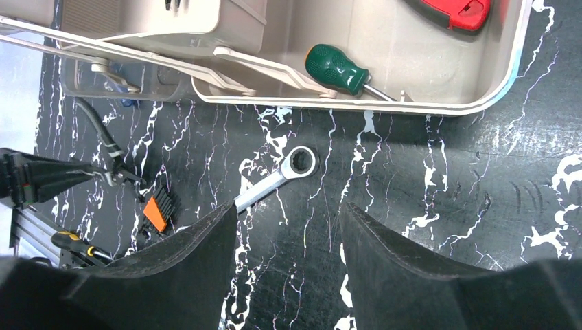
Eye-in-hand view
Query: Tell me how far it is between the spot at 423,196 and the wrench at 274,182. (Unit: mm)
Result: approx. 148 mm
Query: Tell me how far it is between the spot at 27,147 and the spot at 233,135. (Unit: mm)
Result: approx. 574 mm
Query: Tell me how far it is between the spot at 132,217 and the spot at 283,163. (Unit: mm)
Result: approx. 292 mm
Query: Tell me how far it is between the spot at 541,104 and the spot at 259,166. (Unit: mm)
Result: approx. 258 mm
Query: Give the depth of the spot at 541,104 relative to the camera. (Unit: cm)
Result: approx. 21.7 cm
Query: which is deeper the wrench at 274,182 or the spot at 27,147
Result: the spot at 27,147
